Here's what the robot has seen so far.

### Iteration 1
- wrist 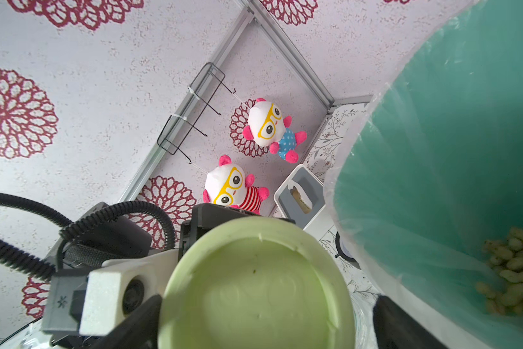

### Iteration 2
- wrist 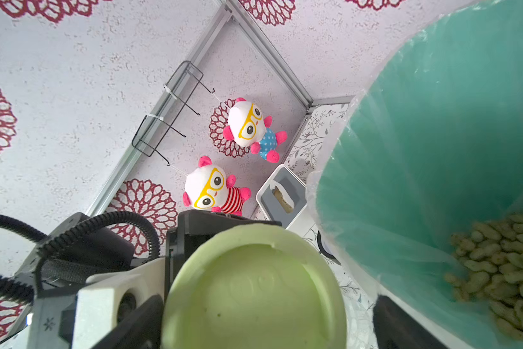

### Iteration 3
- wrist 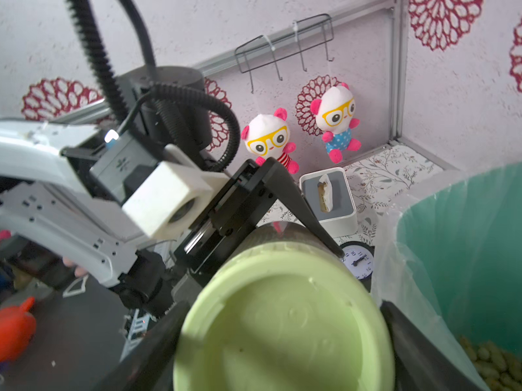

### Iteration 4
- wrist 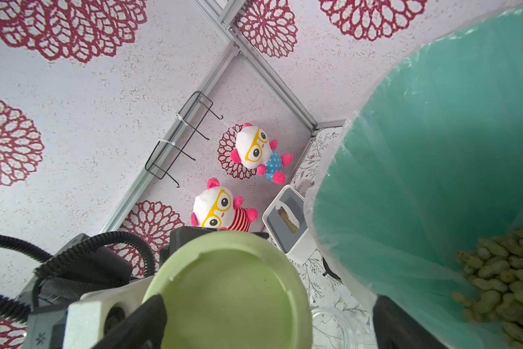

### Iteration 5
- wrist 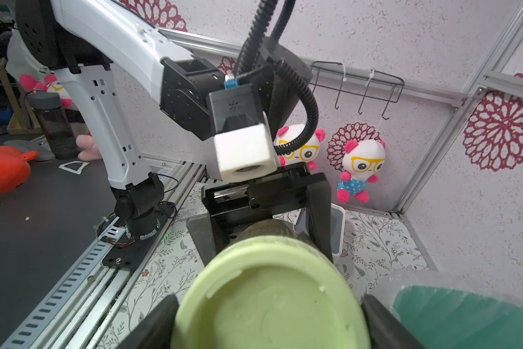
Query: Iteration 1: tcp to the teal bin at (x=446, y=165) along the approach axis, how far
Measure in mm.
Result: 147 mm from the fingertips.
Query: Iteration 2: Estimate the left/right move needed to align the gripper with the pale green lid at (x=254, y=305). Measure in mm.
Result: It's 7 mm to the left.
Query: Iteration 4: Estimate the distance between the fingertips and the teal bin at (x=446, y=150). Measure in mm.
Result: 255 mm, roughly.
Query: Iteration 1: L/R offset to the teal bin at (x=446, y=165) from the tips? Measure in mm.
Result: Should be 182 mm to the right.
